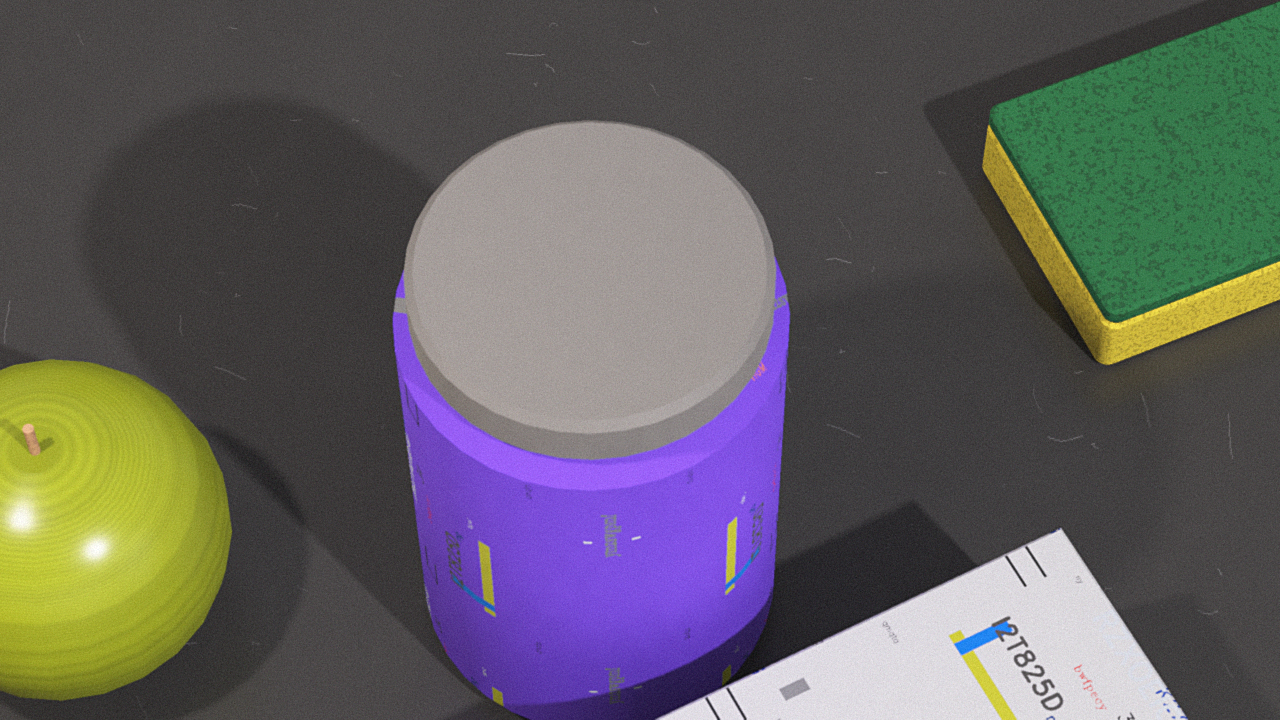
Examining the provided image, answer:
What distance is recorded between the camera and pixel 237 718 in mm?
834

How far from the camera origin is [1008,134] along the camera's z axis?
0.890 m

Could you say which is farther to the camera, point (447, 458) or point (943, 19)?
point (943, 19)

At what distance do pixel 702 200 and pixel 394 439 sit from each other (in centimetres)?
16.6

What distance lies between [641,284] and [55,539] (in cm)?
15.5

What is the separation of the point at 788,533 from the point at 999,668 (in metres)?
0.094

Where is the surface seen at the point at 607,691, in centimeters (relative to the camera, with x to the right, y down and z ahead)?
(-0.8, 7.8, 80.6)

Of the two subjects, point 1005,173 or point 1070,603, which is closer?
point 1070,603

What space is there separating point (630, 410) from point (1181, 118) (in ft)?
0.799

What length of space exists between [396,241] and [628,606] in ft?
0.568

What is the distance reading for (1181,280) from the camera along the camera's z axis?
0.866 m

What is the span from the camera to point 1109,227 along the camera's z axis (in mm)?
875

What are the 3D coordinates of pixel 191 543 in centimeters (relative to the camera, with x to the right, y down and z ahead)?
(-10.5, 4.3, 79.7)

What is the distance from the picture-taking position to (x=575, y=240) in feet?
2.402

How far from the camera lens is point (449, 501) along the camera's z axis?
75.5 cm

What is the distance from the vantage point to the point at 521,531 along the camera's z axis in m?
0.744

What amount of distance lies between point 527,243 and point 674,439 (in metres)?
0.053

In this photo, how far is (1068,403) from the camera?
0.879m

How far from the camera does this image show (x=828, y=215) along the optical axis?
91.0 cm

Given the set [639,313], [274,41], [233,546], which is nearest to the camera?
[639,313]

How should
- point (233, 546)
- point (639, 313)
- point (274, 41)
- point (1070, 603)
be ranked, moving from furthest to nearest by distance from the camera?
1. point (274, 41)
2. point (233, 546)
3. point (1070, 603)
4. point (639, 313)

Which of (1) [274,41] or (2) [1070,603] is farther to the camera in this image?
(1) [274,41]

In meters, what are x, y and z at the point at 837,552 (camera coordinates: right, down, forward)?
(0.050, 0.048, 0.857)
